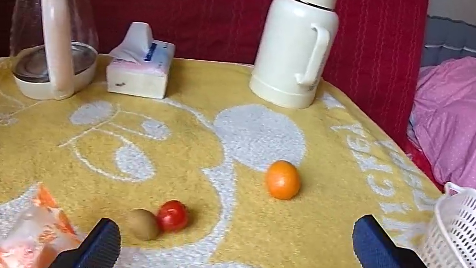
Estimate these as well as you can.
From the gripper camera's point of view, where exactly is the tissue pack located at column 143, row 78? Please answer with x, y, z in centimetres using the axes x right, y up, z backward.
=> (-13.9, 8.6, -41.7)
